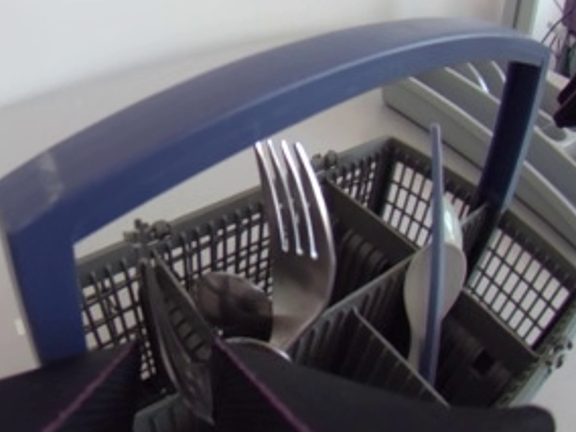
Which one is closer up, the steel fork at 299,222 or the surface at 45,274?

Going with the surface at 45,274.

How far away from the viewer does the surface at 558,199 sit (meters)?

Roughly 0.384 meters from the viewpoint.

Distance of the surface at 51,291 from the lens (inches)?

Depth: 2.5 inches.

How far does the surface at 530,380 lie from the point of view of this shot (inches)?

About 5.9 inches.

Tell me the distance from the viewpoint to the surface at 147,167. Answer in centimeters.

Roughly 6.6 centimeters.

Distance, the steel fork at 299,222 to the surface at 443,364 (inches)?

Around 4.4 inches.

